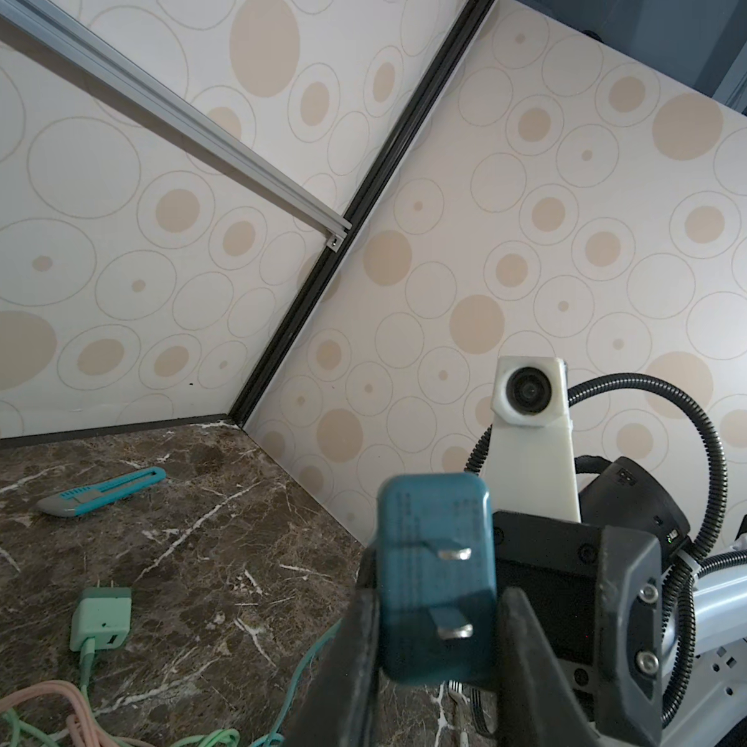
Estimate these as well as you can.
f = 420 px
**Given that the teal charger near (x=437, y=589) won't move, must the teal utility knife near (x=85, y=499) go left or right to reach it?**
Right

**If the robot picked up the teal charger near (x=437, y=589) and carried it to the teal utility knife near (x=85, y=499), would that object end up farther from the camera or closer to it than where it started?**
Farther

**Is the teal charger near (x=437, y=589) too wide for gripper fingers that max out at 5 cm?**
No

